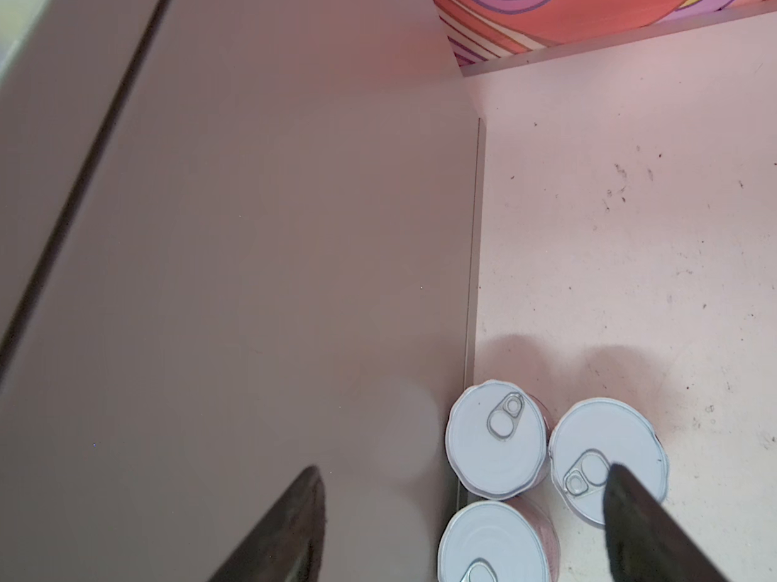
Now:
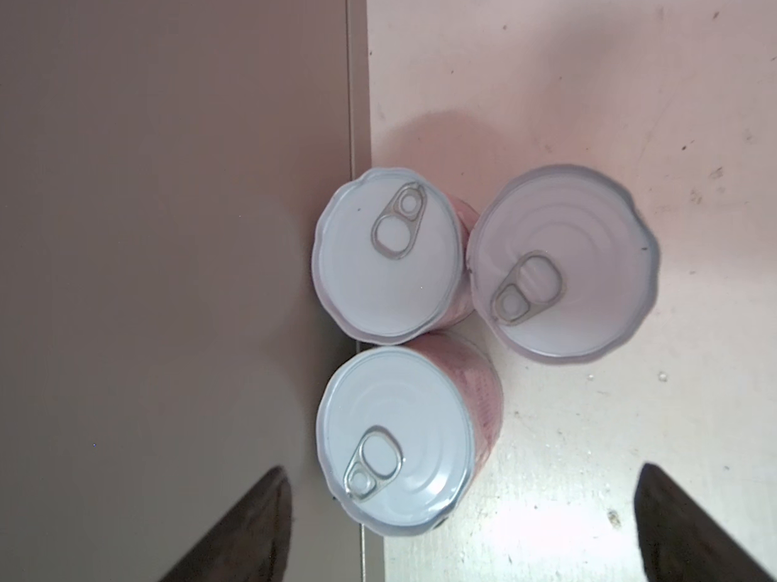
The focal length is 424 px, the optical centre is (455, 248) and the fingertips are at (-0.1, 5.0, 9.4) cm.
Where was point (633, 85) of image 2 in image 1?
[653, 340]
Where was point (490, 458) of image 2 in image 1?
out of view
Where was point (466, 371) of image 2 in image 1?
[541, 527]
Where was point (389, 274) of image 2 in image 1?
[497, 449]
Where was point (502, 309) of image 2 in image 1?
[570, 485]
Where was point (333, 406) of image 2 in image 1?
[451, 539]
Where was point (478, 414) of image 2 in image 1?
[548, 561]
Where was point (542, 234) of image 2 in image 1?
[596, 438]
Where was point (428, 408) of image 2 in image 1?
[517, 550]
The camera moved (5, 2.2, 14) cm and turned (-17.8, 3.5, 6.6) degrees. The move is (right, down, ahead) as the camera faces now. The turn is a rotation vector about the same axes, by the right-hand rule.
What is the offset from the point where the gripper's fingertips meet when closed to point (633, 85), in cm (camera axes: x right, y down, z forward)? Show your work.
Match in image 1: (653, 340)
Lens distortion: small, but non-square pixels can throw off triangulation
Depth by eye ~ 22.3 cm
Right of the camera ~ 9.4 cm
Down from the camera ~ -8.1 cm
Offset = (right, down, depth) - fingertips = (9.4, -8.1, 22.3) - (-0.1, 5.0, 9.4) = (9.5, -13.1, 12.9) cm
Between the fingers? no
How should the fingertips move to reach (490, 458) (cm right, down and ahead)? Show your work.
Match in image 1: out of view, so can't triangulate
Depth by eye ~ 23.0 cm
Right of the camera ~ 1.9 cm
Down from the camera ~ 10.7 cm
Offset = (right, down, depth) - fingertips = (1.9, 10.7, 23.0) - (-0.1, 5.0, 9.4) = (2.0, 5.7, 13.6) cm
Between the fingers? no
